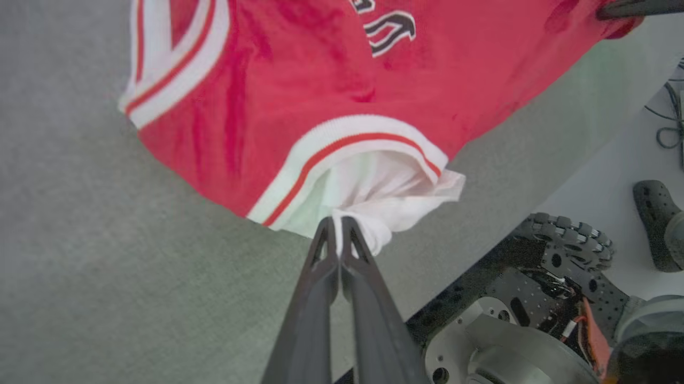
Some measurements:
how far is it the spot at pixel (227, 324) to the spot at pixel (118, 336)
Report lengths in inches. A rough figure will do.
Around 2 inches, point to point.
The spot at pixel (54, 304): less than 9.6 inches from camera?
yes
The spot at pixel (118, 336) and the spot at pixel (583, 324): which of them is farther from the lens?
I think the spot at pixel (583, 324).
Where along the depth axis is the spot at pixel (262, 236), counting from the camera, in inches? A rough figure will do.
It's roughly 6 inches from the lens.
